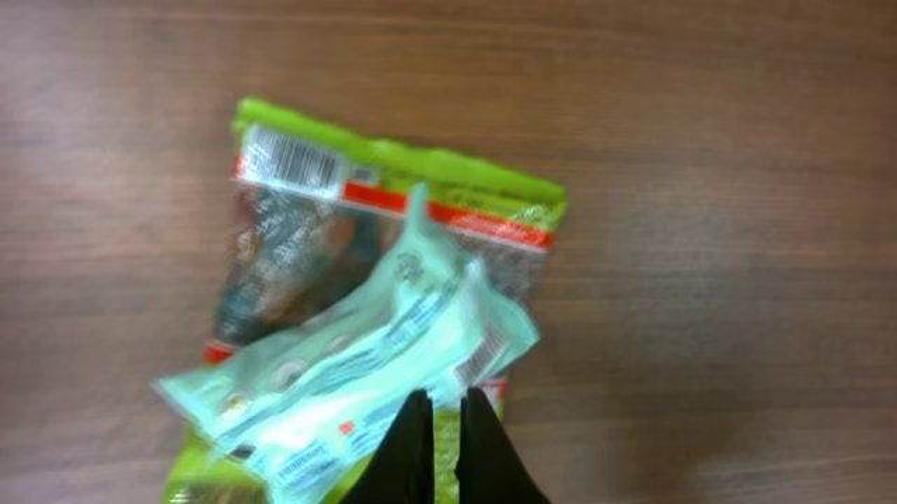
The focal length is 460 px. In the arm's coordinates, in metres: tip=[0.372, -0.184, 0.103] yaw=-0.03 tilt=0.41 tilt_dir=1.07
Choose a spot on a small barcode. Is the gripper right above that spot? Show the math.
Small barcode: pixel (288, 163)
Spot straight below the gripper: (414, 343)
Gap right in the picture ≈ -0.047 m
Gap up in the picture ≈ 0.062 m
Picture right, in the arm's axes = (cos(yaw), sin(yaw)) = (cos(-0.03), sin(-0.03)) = (1.000, -0.030)
Picture up, in the arm's axes = (-sin(yaw), cos(yaw)) = (0.030, 1.000)
Move = gap right · picture right + gap up · picture up = -0.047 · (1.000, -0.030) + 0.062 · (0.030, 1.000) = (-0.045, 0.063) m
Goal = tip + move = (0.372, -0.184) + (-0.045, 0.063) = (0.327, -0.121) m
Length of the move = √((-0.045)² + 0.063²) = 0.077 m
Lined up (within 0.02 m)? 0.077 ≥ 0.02, so no
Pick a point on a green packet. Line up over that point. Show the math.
Green packet: pixel (325, 179)
Spot straight below the gripper: (414, 343)
Gap right in the picture ≈ -0.032 m
Gap up in the picture ≈ 0.055 m
Picture right, in the arm's axes = (cos(yaw), sin(yaw)) = (cos(-0.03), sin(-0.03)) = (1.000, -0.030)
Picture up, in the arm's axes = (-sin(yaw), cos(yaw)) = (0.030, 1.000)
Move = gap right · picture right + gap up · picture up = -0.032 · (1.000, -0.030) + 0.055 · (0.030, 1.000) = (-0.030, 0.056) m
Goal = tip + move = (0.372, -0.184) + (-0.030, 0.056) = (0.342, -0.128) m
Length of the move = √((-0.030)² + 0.056²) = 0.064 m
Already lined up (within 0.02 m)? 0.064 ≥ 0.02, so no
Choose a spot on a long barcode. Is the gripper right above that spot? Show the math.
Long barcode: pixel (494, 345)
Spot straight below the gripper: (414, 343)
Gap right in the picture ≈ 0.028 m
Gap up in the picture ≈ -0.004 m
Picture right, in the arm's axes = (cos(yaw), sin(yaw)) = (cos(-0.03), sin(-0.03)) = (1.000, -0.030)
Picture up, in the arm's axes = (-sin(yaw), cos(yaw)) = (0.030, 1.000)
Move = gap right · picture right + gap up · picture up = 0.028 · (1.000, -0.030) + (-0.004) · (0.030, 1.000) = (0.028, -0.005) m
Goal = tip + move = (0.372, -0.184) + (0.028, -0.005) = (0.400, -0.189) m
Length of the move = √(0.028² + (-0.005)²) = 0.028 m
Lined up (within 0.02 m)? 0.028 ≥ 0.02, so no
